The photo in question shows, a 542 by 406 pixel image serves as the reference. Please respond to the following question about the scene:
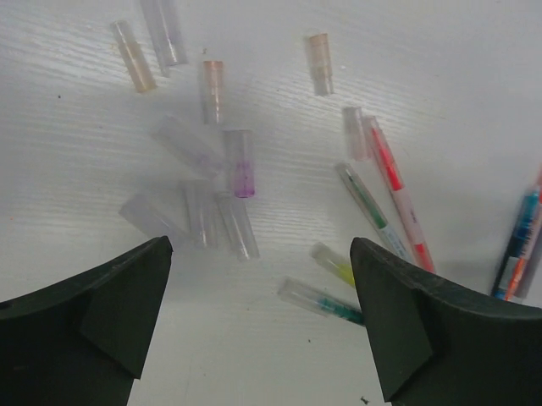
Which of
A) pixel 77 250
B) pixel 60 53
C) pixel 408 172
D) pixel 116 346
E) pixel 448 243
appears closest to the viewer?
pixel 116 346

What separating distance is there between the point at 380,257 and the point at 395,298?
0.019 metres

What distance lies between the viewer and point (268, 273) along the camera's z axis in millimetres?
224

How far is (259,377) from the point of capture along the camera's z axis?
24.9cm

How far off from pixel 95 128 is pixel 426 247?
23.5 cm

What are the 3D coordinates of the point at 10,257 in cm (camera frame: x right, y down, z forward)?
(-14.4, 2.7, 18.0)

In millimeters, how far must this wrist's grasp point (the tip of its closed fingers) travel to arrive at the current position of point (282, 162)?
70

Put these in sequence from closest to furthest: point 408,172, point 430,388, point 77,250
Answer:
point 430,388 → point 77,250 → point 408,172

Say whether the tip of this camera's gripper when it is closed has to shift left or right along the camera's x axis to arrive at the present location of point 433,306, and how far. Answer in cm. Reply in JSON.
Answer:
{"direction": "right", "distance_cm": 4.3}

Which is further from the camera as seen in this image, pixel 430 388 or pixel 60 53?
pixel 60 53

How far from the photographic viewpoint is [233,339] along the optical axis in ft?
0.763

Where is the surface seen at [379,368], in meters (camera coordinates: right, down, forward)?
(0.037, 0.056, 0.116)

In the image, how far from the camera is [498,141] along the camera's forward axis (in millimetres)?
240

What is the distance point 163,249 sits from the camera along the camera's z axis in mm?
144

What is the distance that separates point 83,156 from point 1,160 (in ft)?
0.124

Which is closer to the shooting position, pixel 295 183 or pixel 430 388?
pixel 430 388

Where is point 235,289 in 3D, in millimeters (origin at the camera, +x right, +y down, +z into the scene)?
(-25, 55, 221)

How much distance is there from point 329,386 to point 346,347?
1.55 inches

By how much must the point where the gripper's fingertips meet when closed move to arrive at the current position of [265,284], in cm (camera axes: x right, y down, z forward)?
(0.1, 3.6, 7.6)

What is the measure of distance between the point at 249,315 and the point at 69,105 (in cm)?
16.7

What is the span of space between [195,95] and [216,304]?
0.434 feet

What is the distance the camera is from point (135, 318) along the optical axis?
0.114m

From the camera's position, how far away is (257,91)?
0.615ft

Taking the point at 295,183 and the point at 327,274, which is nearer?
the point at 295,183

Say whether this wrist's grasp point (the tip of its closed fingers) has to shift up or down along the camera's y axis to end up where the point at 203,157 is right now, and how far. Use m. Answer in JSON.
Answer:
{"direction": "up", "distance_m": 0.045}

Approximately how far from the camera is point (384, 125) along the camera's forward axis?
0.700ft

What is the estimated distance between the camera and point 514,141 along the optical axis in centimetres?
24.4
